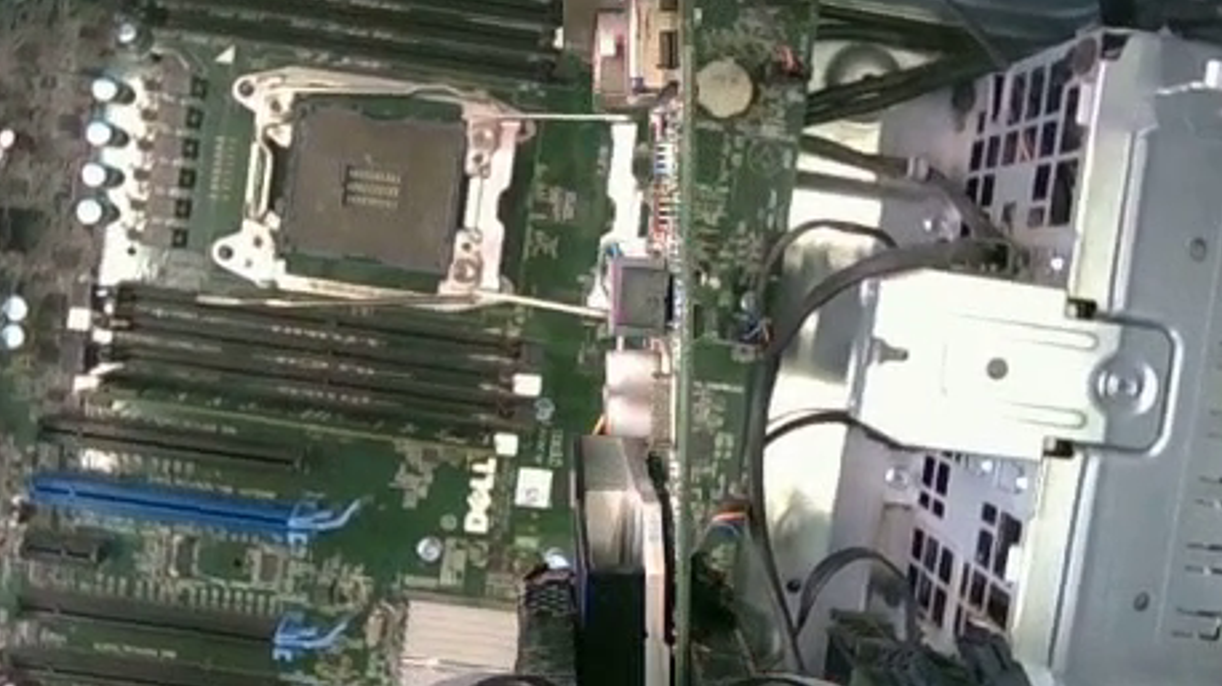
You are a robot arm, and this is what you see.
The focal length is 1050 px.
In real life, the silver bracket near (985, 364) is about 85 mm long.
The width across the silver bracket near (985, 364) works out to 48 mm.
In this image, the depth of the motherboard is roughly 359 mm.
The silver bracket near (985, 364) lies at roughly 288 mm from the camera.
